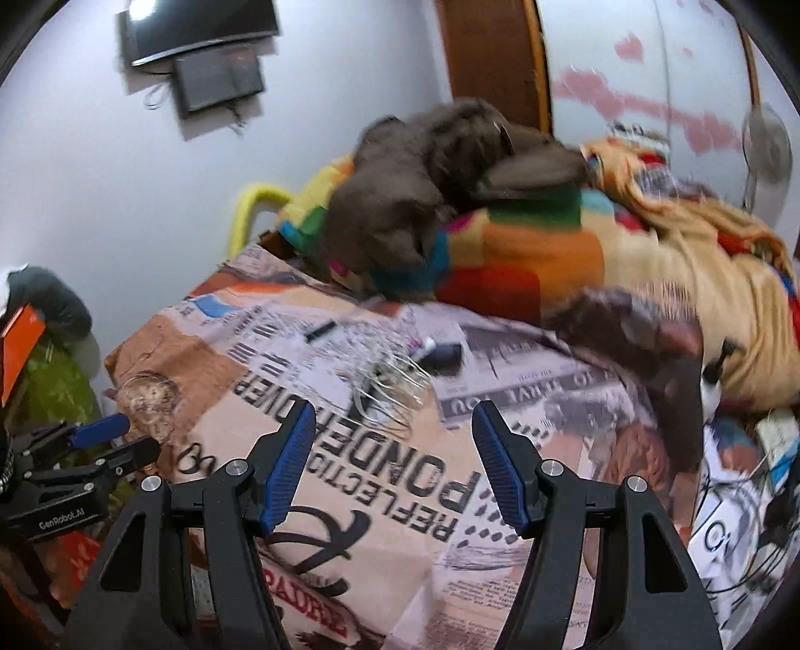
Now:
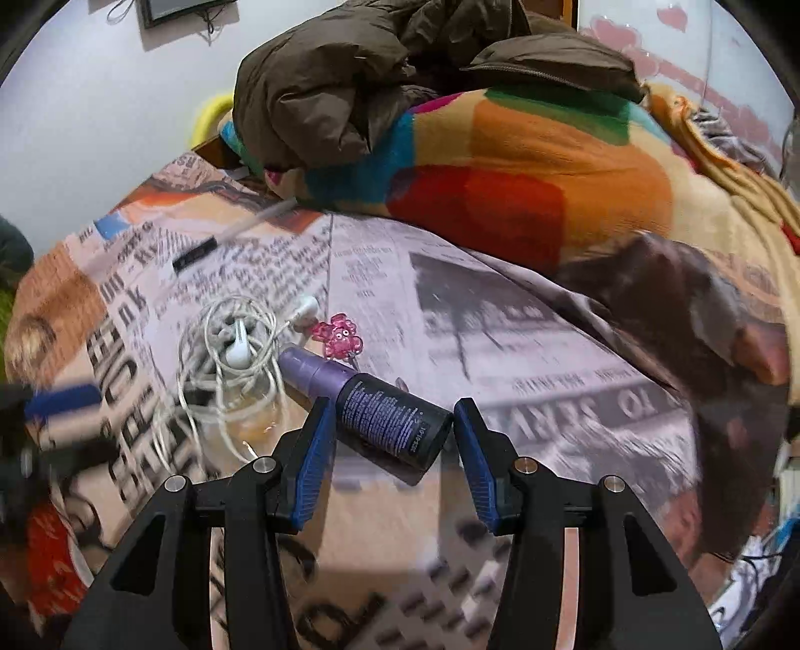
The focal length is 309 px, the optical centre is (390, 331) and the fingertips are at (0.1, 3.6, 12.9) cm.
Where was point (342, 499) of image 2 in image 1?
[452, 433]
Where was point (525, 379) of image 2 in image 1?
[524, 375]
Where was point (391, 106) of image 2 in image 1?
[433, 231]
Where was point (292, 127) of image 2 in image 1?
[380, 252]
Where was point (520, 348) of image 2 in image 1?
[520, 362]
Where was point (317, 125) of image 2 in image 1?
[395, 250]
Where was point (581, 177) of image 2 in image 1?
[547, 262]
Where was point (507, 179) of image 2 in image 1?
[505, 271]
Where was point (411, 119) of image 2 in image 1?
[445, 238]
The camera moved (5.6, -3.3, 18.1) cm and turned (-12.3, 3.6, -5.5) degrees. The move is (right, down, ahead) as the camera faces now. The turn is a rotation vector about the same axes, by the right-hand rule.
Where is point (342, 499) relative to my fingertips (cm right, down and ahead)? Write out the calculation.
In image 1: (452, 433)
Lens distortion: too large to triangulate
Depth by eye ≈ 11.9 cm
Right of the camera ≈ -2.1 cm
Down from the camera ≈ 7.4 cm
From the fingertips = (right, down, depth) - fingertips = (-2.1, 7.4, 11.9) - (0.1, 3.6, 12.9) = (-2.2, 3.8, -1.0) cm
Is that point where the fingertips would close? no
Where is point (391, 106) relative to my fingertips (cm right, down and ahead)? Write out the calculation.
In image 1: (433, 231)
Lens distortion: too large to triangulate
Depth by eye ≈ 22.9 cm
Right of the camera ≈ 0.1 cm
Down from the camera ≈ -20.8 cm
From the fingertips = (right, down, depth) - fingertips = (0.1, -20.8, 22.9) - (0.1, 3.6, 12.9) = (0.0, -24.4, 10.0) cm
Is that point where the fingertips would close? no
